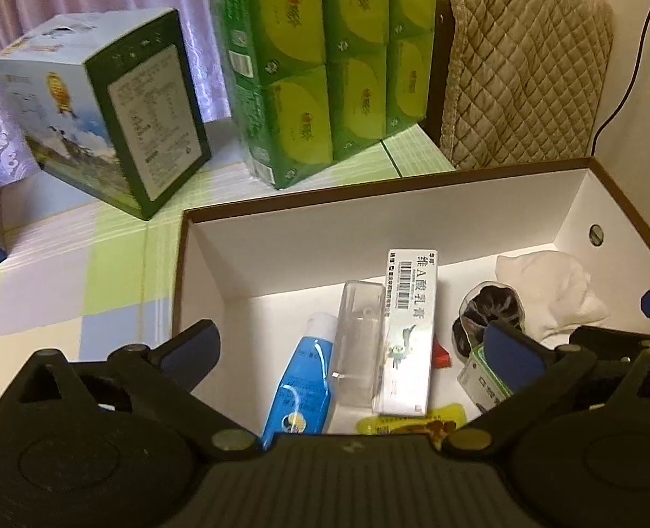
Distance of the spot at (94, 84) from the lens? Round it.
The spot at (94, 84) lies at roughly 11 inches from the camera.

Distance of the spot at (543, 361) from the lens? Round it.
The spot at (543, 361) lies at roughly 4 inches from the camera.

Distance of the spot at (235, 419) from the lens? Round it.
The spot at (235, 419) lies at roughly 12 inches from the camera.

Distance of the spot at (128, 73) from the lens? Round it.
The spot at (128, 73) lies at roughly 13 inches from the camera.

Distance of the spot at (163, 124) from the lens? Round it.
The spot at (163, 124) lies at roughly 16 inches from the camera.

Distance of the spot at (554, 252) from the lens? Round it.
The spot at (554, 252) lies at roughly 12 inches from the camera.

